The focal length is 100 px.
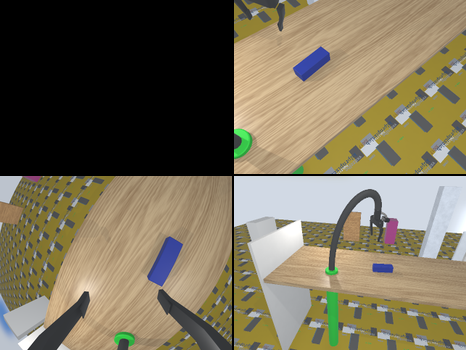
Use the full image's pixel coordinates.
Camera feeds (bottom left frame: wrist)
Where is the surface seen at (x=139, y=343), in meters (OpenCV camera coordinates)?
(0.107, 0.371, 0.363)

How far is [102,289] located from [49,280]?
5.008ft

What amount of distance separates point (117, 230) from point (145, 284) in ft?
0.67

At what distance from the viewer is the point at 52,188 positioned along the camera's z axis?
4.210ft

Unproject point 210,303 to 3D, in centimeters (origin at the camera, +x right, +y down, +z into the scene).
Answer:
(136.5, 58.1, 97.4)

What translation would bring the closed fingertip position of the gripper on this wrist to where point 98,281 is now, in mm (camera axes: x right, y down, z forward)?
(-74, 23, 242)

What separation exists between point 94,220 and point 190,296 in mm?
453

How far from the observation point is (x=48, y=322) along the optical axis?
0.47 m

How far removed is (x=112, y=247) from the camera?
1.125ft

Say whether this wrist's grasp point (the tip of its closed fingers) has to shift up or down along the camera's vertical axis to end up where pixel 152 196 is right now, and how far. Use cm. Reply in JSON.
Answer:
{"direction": "up", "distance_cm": 27.5}

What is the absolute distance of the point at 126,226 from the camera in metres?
0.33

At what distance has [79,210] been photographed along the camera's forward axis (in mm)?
1217

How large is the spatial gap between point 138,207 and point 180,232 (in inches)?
6.54

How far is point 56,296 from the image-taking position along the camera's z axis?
0.42 meters

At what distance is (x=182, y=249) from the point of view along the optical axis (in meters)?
0.30

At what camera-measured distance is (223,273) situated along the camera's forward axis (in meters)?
0.89

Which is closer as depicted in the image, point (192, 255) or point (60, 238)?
point (192, 255)

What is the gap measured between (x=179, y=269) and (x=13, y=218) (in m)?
3.01

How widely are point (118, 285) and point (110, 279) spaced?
35mm

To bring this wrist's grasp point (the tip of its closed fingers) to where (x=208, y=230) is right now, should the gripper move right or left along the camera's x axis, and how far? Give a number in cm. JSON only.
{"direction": "right", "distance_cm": 33.4}

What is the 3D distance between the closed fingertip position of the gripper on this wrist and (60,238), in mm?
1505

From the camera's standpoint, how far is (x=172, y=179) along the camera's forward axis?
26.6 cm

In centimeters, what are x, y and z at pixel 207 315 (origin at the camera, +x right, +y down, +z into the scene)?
(141.4, 81.2, 98.8)

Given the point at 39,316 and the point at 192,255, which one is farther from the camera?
the point at 39,316

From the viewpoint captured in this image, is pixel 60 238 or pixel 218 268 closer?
pixel 218 268
